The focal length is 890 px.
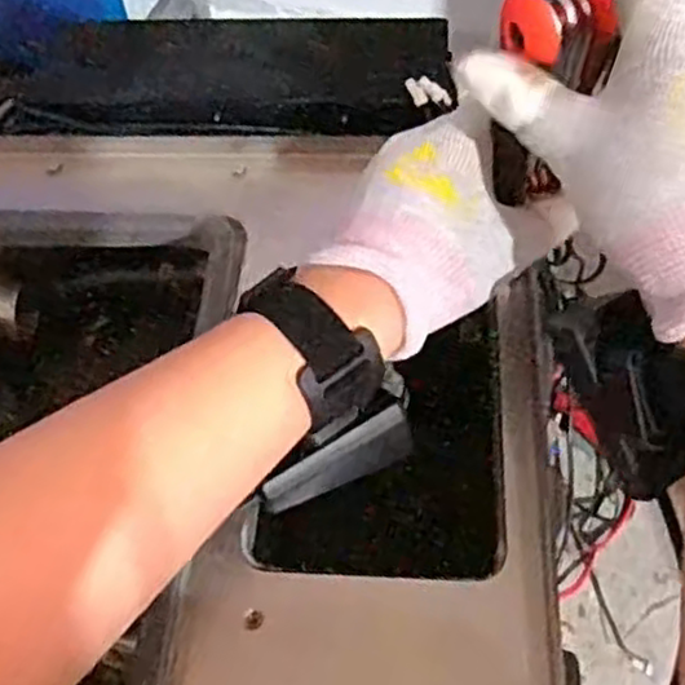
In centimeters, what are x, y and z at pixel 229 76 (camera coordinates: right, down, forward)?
(-7.3, -17.2, 56.2)

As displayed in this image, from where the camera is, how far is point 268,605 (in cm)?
38.9

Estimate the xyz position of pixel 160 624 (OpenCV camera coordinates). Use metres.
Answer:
(-0.074, 0.114, 0.383)

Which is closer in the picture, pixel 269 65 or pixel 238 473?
pixel 238 473

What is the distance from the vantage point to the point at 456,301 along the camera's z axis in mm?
362

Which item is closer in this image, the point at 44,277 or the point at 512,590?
the point at 512,590

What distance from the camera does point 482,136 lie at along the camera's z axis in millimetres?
372

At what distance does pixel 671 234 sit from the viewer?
0.274 m

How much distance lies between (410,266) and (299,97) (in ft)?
0.792

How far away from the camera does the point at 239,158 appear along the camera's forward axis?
0.510 m

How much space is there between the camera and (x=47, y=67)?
0.589 metres

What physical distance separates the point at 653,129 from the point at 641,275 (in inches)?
1.82

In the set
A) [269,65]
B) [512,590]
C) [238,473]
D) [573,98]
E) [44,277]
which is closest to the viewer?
[573,98]

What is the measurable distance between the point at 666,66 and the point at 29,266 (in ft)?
1.184

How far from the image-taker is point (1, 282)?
0.497m

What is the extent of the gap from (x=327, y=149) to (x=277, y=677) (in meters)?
0.281

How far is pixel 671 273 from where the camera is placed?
275 mm

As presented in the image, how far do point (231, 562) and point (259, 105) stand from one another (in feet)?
0.960

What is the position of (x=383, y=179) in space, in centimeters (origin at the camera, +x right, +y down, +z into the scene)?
(1.7, -6.9, 37.0)

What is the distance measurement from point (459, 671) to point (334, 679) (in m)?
0.050

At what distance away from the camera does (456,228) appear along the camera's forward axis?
0.355 meters

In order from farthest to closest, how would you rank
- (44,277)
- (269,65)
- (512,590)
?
1. (269,65)
2. (44,277)
3. (512,590)
